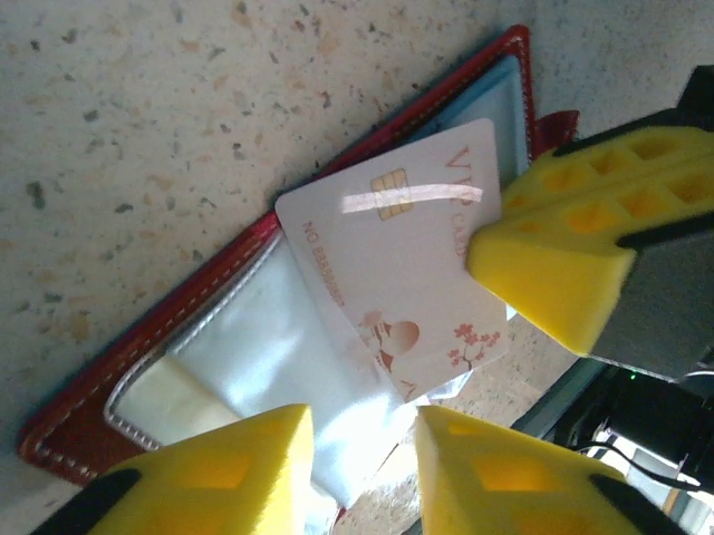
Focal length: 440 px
how far do I still have to push forward to be even with the pale credit card
In centimeters, please. Return JSON.
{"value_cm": 3.4}

Operator question: is the red wallet to the gripper's left in this view? Return JSON.
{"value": true}

Quick one: lateral offset from the jaws to the pale credit card? In centimeters, please. Return JSON. Positive means right.
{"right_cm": 0.3}

Should the arm shift up or down, in the image from its camera, to be aimed at the pale credit card? Return JSON.
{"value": "up"}

